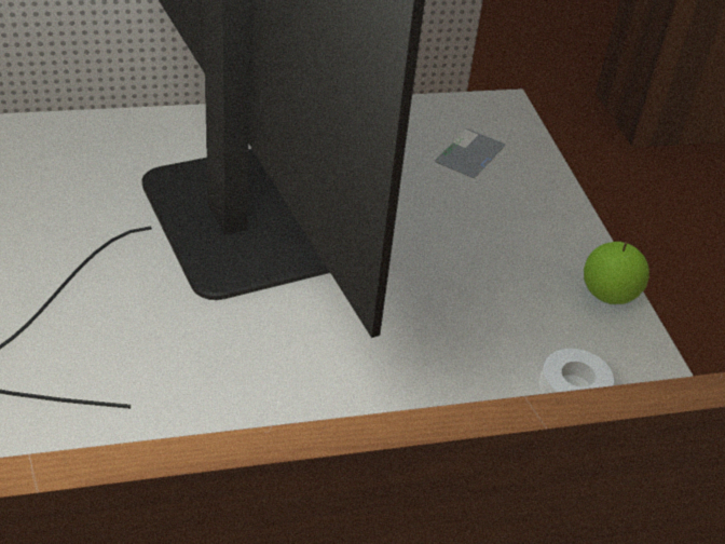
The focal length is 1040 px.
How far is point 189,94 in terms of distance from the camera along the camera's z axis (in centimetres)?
151.3

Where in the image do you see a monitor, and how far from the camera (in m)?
[308,136], 0.861 m

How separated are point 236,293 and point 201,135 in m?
0.28

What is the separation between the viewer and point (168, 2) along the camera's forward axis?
3.847ft

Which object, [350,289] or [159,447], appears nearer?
[159,447]

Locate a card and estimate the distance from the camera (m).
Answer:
(469, 153), 1.238 m

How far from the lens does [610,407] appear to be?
474mm

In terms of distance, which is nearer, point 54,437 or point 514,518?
point 514,518

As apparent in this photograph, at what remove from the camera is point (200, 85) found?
150.7 cm

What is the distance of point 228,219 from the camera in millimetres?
1065

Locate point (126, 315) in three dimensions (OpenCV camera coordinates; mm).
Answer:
(-225, 42, 994)

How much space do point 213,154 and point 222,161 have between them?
1.27 inches

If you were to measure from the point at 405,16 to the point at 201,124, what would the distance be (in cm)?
62.6

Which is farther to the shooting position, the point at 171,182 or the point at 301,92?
the point at 171,182

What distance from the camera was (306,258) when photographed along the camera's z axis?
3.481ft

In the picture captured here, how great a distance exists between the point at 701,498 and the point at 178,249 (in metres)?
0.65

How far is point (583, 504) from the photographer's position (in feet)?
1.68

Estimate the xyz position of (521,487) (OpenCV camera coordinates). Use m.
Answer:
(0.075, 0.101, 0.490)

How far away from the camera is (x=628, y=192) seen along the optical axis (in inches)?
109.83
